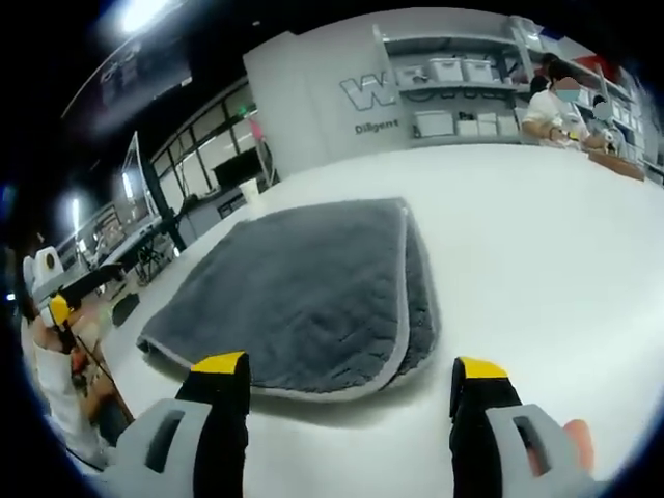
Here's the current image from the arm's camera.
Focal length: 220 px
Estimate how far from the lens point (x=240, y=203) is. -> approximately 2.18 m
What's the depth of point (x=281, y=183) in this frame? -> approximately 1.01 m
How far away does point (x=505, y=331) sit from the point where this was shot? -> approximately 0.12 m
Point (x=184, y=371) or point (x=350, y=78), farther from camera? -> point (x=350, y=78)
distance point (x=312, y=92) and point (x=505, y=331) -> approximately 2.89 m
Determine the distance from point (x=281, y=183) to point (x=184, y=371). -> approximately 1.00 m
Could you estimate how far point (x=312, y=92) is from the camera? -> approximately 2.09 m
